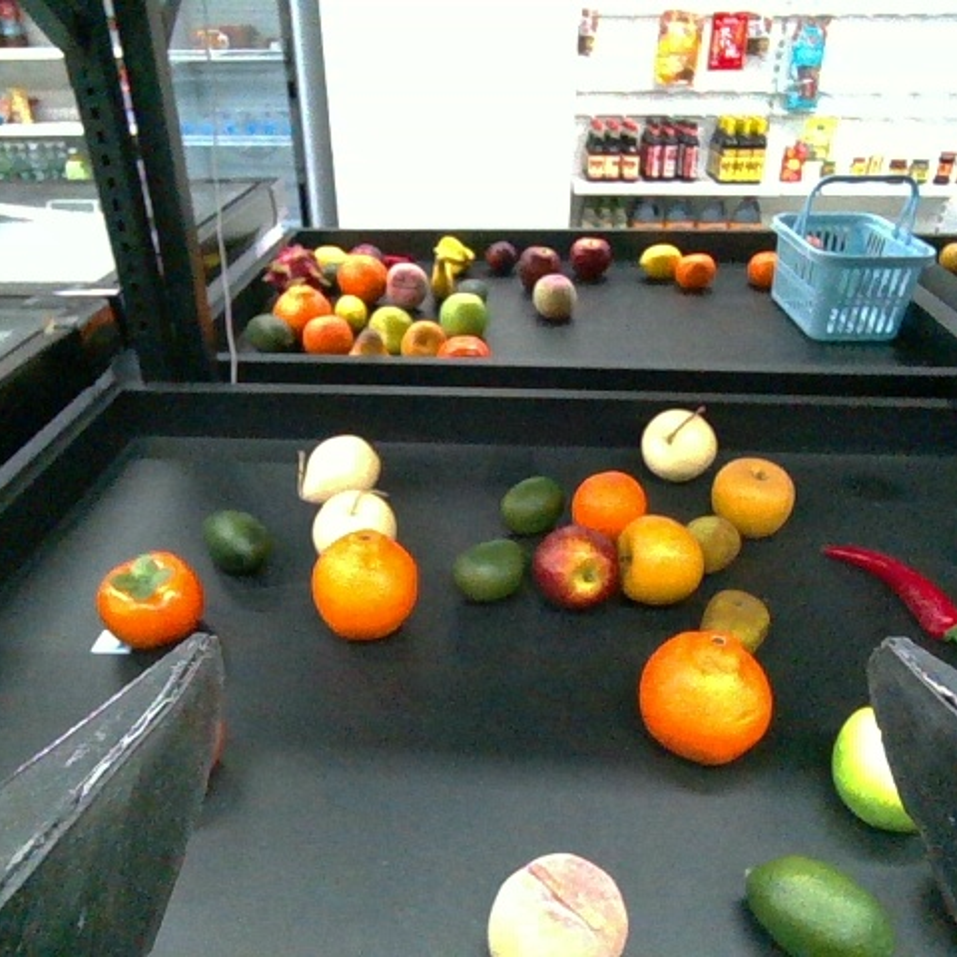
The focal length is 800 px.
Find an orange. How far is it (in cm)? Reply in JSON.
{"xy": [704, 696], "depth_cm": 58.0}
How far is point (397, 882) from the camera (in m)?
0.527
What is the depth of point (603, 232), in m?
1.868
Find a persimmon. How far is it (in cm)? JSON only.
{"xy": [150, 601], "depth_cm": 69.2}
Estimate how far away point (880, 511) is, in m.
0.907
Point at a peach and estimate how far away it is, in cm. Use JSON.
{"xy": [559, 908], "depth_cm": 45.6}
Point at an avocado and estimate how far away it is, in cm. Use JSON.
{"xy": [812, 908], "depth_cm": 46.3}
